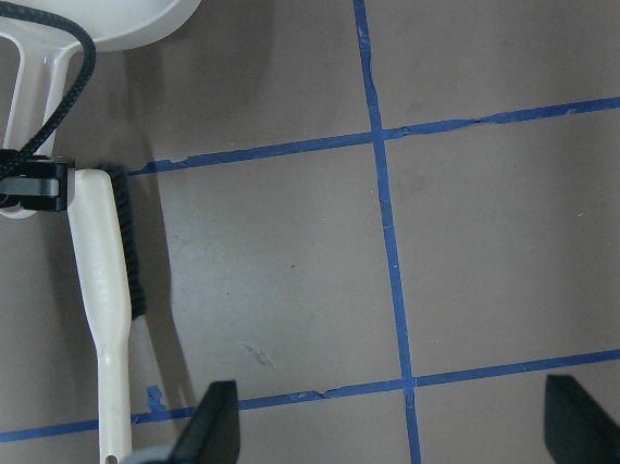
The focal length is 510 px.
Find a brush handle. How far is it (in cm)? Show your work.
Position in the image: (93, 215)
Edges: (88, 320), (130, 314)
Span in pixels = sqrt((130 - 88)^2 + (320 - 314)^2) = 42 px
Actual span: about 3.5 cm
Distance = focal length * actual span / span in pixels = 510 * 3.5 / 42 = 42.5 cm
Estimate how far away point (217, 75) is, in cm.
45.3
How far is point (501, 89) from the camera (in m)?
0.457
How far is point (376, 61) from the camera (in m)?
0.453
